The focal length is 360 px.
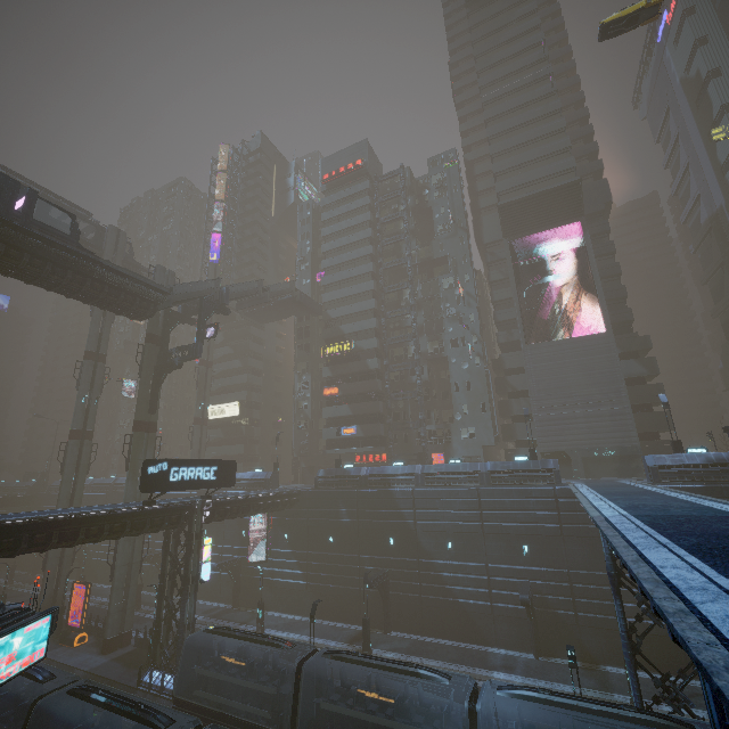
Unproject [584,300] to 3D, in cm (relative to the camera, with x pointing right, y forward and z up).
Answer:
(3577, 5916, 1044)

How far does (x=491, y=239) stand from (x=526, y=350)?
1811 centimetres

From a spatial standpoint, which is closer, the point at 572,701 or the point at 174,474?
the point at 572,701

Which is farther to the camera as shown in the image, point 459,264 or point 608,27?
point 459,264

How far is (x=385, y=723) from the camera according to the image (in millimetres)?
15406

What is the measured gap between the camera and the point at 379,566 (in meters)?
34.1

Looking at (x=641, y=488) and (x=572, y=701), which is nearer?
(x=572, y=701)

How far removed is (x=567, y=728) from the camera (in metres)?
19.7

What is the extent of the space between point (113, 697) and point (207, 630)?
675cm

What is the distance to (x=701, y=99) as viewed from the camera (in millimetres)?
52625

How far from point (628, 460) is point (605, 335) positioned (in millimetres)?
13296

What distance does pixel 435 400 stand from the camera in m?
51.5

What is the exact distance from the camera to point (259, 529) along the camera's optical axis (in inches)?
1623

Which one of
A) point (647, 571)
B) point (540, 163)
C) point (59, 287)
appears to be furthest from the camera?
point (540, 163)

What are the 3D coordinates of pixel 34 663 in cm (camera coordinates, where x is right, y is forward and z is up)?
(-1120, 1238, -1015)

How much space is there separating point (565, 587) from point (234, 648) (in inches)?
1006

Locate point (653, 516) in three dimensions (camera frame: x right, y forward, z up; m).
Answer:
(8.79, 11.09, -4.63)

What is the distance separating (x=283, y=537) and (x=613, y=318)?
45.1m

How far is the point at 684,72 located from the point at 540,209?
3836 cm

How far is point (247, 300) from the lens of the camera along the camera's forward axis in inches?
1885

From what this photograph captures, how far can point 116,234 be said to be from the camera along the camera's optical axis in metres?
47.2

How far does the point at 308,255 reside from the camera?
62781 mm

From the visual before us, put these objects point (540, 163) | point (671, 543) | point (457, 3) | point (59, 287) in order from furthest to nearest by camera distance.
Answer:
point (457, 3) → point (540, 163) → point (59, 287) → point (671, 543)
